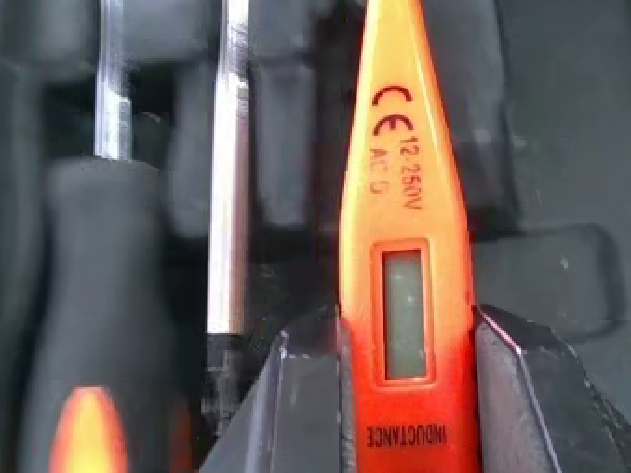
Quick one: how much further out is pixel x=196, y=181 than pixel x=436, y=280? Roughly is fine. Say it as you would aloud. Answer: Thirty-one millimetres.
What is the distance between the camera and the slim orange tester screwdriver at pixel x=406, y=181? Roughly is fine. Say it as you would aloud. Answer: Ninety-seven millimetres.
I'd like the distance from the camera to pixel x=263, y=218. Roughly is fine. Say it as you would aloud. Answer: One hundred twenty-one millimetres.
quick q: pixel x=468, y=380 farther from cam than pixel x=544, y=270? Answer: No.
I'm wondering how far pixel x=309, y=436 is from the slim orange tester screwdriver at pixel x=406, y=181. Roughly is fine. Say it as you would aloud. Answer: Forty-one millimetres.
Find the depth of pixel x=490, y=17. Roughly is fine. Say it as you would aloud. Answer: One hundred twenty-one millimetres.
